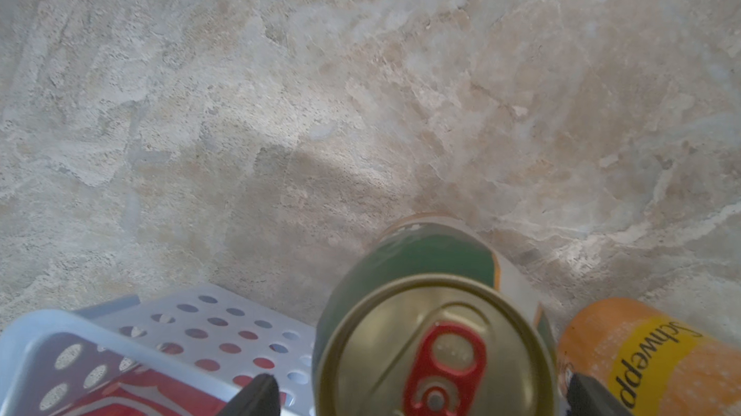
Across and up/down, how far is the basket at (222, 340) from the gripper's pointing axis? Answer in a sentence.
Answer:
The in-plane displacement from the gripper axis to the basket at (222, 340) amounts to 8.1 cm left and 2.6 cm down.
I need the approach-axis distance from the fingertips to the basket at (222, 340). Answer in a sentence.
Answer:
Along the tool axis, the basket sits beyond the tool tip by 3.9 cm.
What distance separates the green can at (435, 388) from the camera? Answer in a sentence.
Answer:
The green can sits 7.9 cm from the camera.
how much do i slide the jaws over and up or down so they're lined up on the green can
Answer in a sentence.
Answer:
Before approaching the green can, the arm must first move 0.3 cm right and 1.5 cm up.
